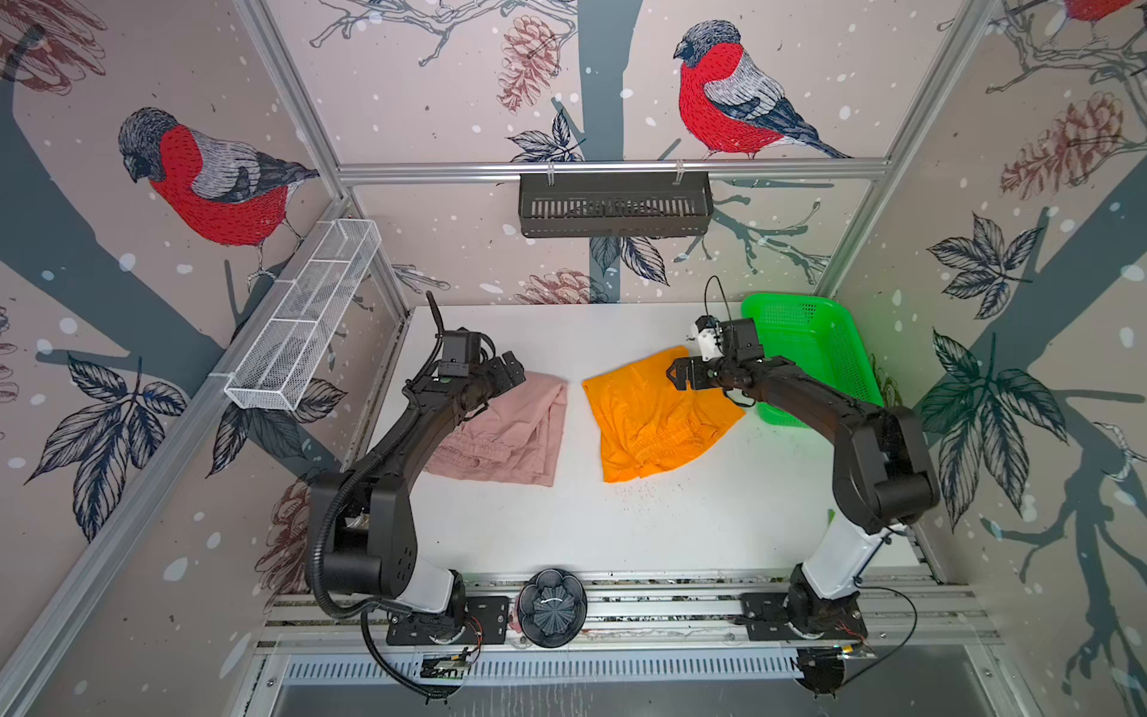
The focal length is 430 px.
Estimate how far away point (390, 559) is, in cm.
43.7
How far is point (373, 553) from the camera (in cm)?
43.8
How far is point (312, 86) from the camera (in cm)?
82.5
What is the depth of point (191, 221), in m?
0.631
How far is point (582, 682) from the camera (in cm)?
68.9
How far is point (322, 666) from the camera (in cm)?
70.9
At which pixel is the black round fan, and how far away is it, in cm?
(552, 603), 75.2 cm
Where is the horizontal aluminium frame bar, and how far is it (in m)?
(350, 171), 0.929 m
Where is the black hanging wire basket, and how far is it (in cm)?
(566, 208), 107.6 cm
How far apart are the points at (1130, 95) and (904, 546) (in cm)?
75.0
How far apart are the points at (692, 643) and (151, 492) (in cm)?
79.9
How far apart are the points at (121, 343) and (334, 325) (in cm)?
27.6
